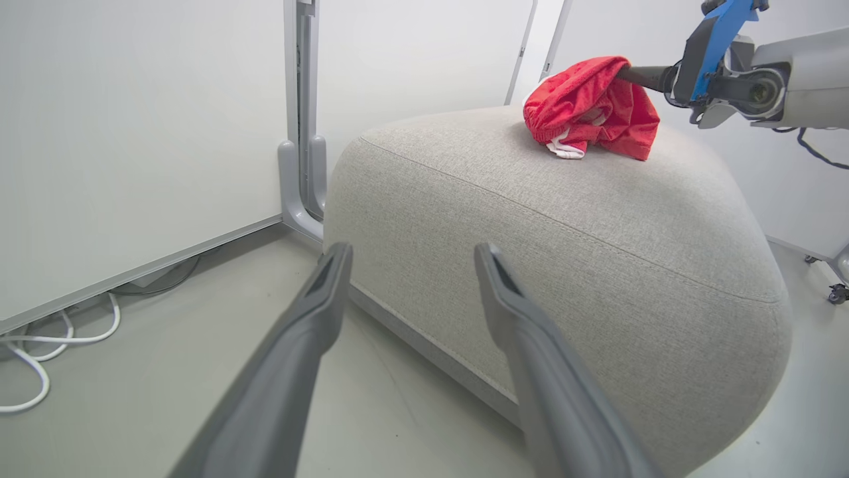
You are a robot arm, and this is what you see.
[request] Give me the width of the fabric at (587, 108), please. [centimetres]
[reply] 9.8
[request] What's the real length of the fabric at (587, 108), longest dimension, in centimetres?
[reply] 16.4
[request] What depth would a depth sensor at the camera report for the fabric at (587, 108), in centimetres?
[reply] 37.3
